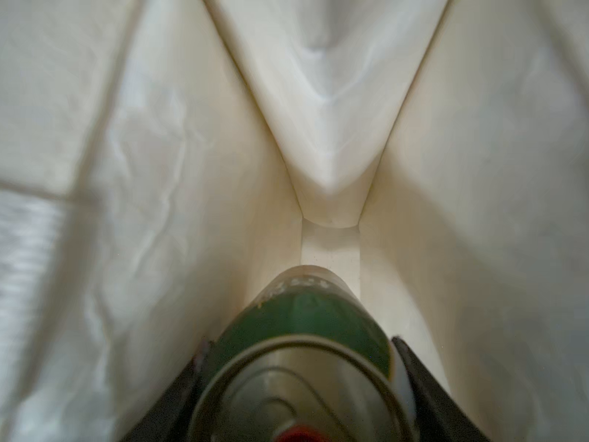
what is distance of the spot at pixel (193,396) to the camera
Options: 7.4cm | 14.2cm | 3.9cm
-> 7.4cm
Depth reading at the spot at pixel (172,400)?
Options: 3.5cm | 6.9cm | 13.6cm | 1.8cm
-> 6.9cm
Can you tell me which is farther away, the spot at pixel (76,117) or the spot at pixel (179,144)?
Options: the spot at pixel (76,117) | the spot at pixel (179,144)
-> the spot at pixel (179,144)
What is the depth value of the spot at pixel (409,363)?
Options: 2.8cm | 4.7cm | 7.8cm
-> 7.8cm
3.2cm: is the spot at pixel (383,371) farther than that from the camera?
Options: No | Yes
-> Yes
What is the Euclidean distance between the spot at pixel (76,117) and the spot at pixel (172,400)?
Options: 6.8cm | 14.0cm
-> 6.8cm
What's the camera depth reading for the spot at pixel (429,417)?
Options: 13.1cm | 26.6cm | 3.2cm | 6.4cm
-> 6.4cm
